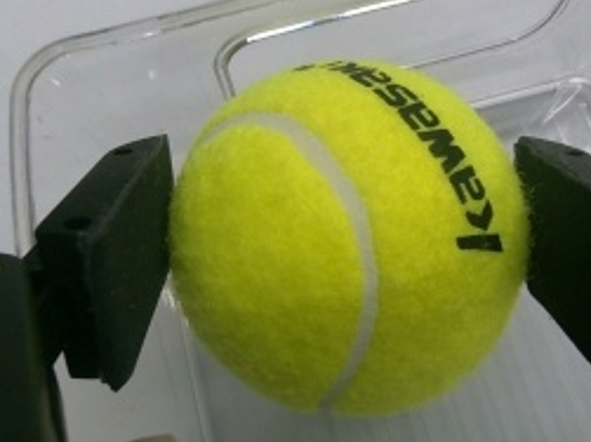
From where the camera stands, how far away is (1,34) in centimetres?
19.0

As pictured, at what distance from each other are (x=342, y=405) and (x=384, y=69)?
5.2cm

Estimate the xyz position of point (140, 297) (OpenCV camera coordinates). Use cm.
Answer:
(-2.6, 1.3, 8.6)

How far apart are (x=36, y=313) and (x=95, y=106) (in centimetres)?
11.8

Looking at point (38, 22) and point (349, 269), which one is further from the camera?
point (38, 22)

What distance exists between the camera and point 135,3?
0.622 ft

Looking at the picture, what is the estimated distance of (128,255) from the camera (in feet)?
0.266

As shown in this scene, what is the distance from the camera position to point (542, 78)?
0.166 metres

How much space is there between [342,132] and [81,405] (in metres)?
0.118

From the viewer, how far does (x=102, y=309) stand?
74 millimetres

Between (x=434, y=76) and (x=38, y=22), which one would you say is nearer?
(x=434, y=76)

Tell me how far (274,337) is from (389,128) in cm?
3.3

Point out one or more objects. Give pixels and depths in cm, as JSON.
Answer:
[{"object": "tennis ball", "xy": [347, 236], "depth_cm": 6.3}]

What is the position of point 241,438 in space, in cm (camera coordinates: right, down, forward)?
(-1.5, 5.9, 13.9)

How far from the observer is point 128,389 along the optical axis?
14.4cm

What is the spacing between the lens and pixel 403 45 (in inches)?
6.80

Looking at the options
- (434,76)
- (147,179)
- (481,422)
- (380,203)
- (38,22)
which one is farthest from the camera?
(38,22)

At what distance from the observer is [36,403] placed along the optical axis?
0.054m
